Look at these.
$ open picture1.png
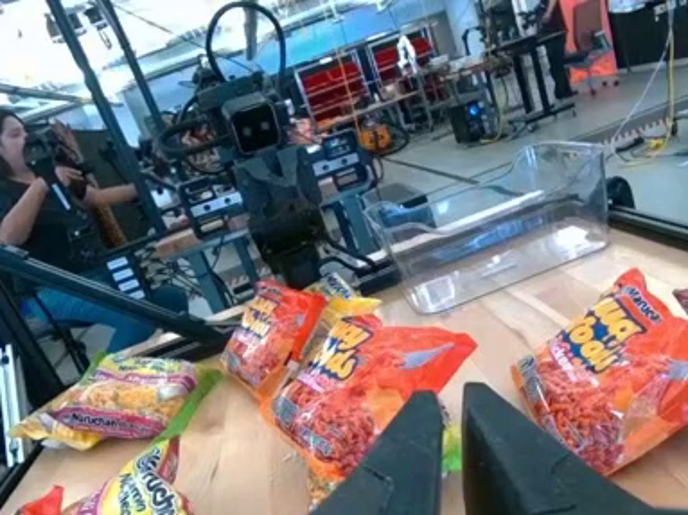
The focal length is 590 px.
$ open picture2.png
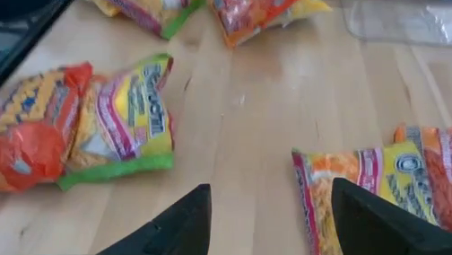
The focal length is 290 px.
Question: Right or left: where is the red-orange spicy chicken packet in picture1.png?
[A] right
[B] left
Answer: A

